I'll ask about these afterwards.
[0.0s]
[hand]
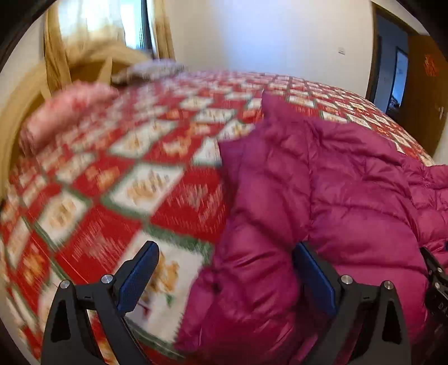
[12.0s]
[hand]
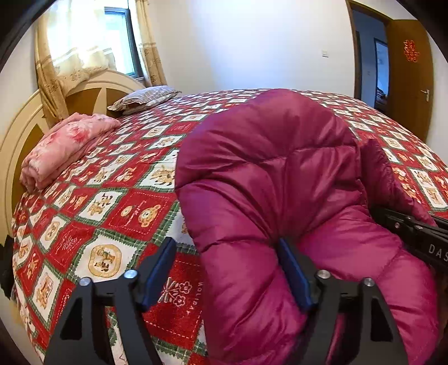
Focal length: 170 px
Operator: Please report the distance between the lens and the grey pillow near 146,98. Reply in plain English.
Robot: Around 104.4 cm.
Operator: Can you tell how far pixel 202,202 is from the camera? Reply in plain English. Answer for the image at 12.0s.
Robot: I'd say 11.4 cm.
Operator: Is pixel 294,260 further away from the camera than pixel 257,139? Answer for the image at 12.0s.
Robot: No.
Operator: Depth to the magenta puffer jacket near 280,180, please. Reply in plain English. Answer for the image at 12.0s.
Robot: That's 11.5 cm.
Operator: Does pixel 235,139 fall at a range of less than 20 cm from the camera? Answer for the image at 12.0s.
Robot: Yes.
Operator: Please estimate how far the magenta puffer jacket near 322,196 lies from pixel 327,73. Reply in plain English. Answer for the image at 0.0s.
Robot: Around 225.8 cm, point to point.
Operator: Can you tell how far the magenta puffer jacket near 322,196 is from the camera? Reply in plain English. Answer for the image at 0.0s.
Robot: It's 12.4 cm away.
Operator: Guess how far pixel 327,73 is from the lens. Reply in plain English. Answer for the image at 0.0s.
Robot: 142.9 cm.
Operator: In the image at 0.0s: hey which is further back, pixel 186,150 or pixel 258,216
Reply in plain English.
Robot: Pixel 186,150.
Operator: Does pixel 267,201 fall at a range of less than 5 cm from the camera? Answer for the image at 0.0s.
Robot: No.
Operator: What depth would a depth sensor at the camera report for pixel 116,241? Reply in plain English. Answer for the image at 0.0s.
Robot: 13.8 cm or so.
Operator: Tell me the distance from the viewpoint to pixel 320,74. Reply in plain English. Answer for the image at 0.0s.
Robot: Pixel 320,74 sits about 147.2 cm away.
